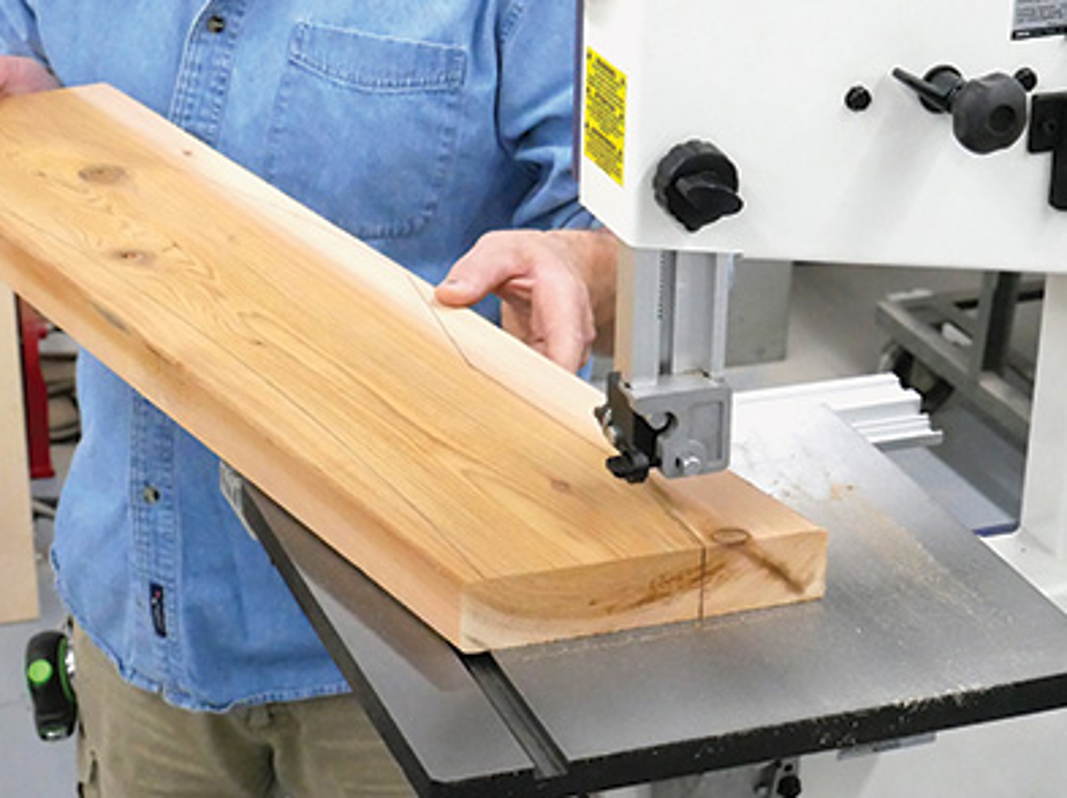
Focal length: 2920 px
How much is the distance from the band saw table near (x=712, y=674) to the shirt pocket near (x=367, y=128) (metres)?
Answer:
The actual distance between the band saw table near (x=712, y=674) and the shirt pocket near (x=367, y=128) is close to 0.56 metres.
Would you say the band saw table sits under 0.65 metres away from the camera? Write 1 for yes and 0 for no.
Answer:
0
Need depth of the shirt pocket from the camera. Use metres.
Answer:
The camera depth at the shirt pocket is 1.91 metres.
